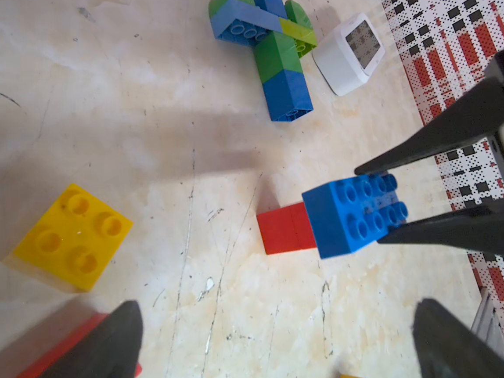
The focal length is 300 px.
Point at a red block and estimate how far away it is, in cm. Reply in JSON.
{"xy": [285, 228], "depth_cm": 23.2}
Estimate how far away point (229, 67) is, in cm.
27.8
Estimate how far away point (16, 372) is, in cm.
12.7
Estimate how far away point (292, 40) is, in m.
0.311
